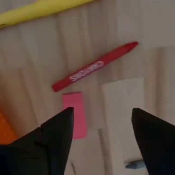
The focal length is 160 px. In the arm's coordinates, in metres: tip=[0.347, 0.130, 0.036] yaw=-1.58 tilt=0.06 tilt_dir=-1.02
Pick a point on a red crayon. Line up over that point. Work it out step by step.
Red crayon: pixel (93, 68)
Spot straight below the gripper: (99, 92)
Error right in the image ≈ -0.006 m
Error up in the image ≈ 0.026 m
Image right, in the arm's axes = (cos(yaw), sin(yaw)) = (cos(-1.58), sin(-1.58)) = (-0.009, -1.000)
Image up, in the arm's axes = (-sin(yaw), cos(yaw)) = (1.000, -0.009)
Move = error right × image right + error up × image up = -0.006 × (-0.009, -1.000) + 0.026 × (1.000, -0.009) = (0.026, 0.006) m
Target = tip + move = (0.347, 0.130) + (0.026, 0.006) = (0.373, 0.136) m
Distance to move = √(0.026² + 0.006²) = 0.027 m
Lined up before the move (within 0.02 m)? 0.027 ≥ 0.02, so no
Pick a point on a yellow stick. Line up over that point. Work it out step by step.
Yellow stick: pixel (13, 17)
Spot straight below the gripper: (99, 92)
Error right in the image ≈ -0.068 m
Error up in the image ≈ 0.067 m
Image right, in the arm's axes = (cos(yaw), sin(yaw)) = (cos(-1.58), sin(-1.58)) = (-0.009, -1.000)
Image up, in the arm's axes = (-sin(yaw), cos(yaw)) = (1.000, -0.009)
Move = error right × image right + error up × image up = -0.068 × (-0.009, -1.000) + 0.067 × (1.000, -0.009) = (0.068, 0.067) m
Target = tip + move = (0.347, 0.130) + (0.068, 0.067) = (0.415, 0.197) m
Distance to move = √(0.068² + 0.067²) = 0.095 m
Lined up before the move (within 0.02 m)? 0.095 ≥ 0.02, so no
